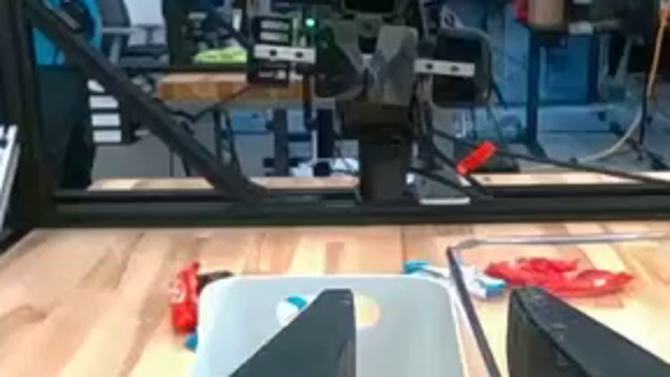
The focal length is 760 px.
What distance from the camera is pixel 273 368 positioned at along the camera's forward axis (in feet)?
0.257

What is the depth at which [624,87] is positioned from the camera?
13.834 ft

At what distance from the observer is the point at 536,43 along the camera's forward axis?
4210 mm

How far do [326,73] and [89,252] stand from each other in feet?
0.996

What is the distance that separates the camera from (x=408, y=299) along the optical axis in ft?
1.399

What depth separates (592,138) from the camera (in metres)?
4.303

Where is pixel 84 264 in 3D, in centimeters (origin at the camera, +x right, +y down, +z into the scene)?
(-22.3, 6.8, 69.0)

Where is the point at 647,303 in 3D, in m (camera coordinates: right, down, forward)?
(0.241, 0.088, 0.566)

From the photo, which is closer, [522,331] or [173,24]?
[522,331]

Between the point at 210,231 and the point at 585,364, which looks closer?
the point at 585,364

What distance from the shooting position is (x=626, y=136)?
4.123 m

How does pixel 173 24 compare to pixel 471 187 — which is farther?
pixel 173 24

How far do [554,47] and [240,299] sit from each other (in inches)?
164.03

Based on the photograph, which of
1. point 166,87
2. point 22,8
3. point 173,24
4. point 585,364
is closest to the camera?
point 585,364

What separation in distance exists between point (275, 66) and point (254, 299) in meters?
0.221

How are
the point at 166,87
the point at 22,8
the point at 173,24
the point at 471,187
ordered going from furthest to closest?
the point at 173,24
the point at 166,87
the point at 471,187
the point at 22,8

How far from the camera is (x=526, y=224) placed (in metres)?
0.747

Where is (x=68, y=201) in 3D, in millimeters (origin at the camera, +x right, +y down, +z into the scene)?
(-277, 14, 807)

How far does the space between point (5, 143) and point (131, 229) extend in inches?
5.67

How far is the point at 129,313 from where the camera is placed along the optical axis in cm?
58.2

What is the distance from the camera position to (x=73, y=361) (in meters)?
0.511

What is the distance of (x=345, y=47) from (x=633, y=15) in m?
3.682

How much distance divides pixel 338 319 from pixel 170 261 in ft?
2.022
